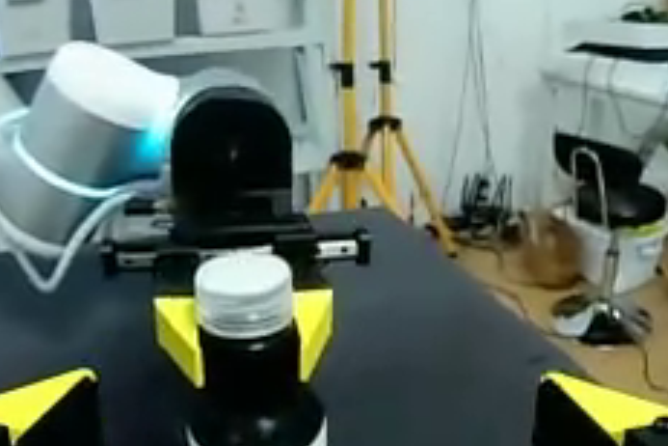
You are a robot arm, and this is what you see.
3D dist the bottle near (255, 432) to the cap near (241, 293): 6.0 centimetres
measured depth of the cap near (241, 293): 22.7 centimetres
the cap near (241, 293) est. width: 3.7 centimetres
distance from camera to the bottle near (255, 432): 23.1 centimetres
